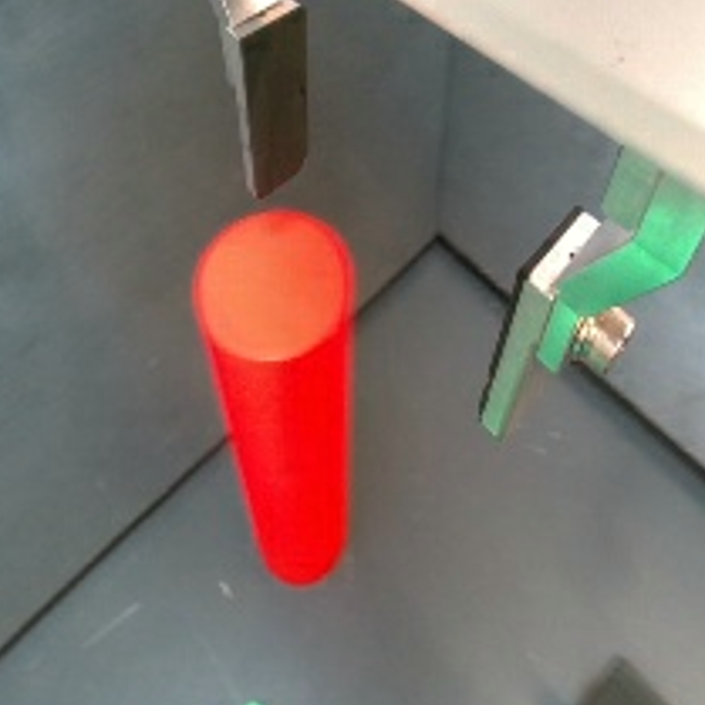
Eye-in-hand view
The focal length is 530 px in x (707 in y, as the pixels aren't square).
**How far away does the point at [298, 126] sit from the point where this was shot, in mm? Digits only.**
176

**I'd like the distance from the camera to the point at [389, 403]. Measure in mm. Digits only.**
329

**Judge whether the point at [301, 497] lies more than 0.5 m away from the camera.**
no

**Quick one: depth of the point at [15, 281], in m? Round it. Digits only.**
0.25

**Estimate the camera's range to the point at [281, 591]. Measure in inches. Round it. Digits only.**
11

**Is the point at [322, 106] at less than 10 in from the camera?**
no

